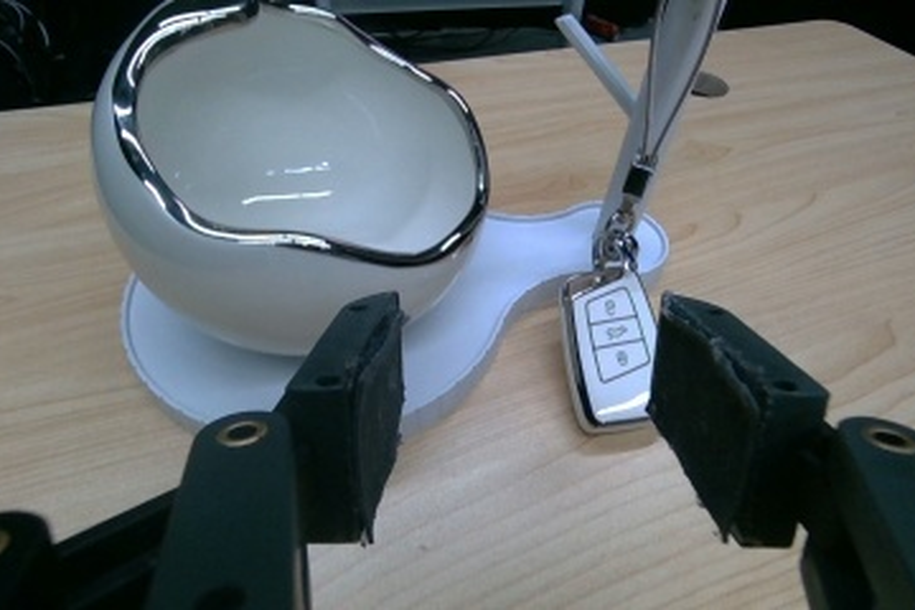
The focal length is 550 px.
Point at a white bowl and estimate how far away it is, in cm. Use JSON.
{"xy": [291, 156], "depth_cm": 23.8}
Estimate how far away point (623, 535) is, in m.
0.20
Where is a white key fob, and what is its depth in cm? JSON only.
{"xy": [608, 318], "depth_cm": 22.6}
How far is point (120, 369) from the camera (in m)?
0.23
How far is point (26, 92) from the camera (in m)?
1.19
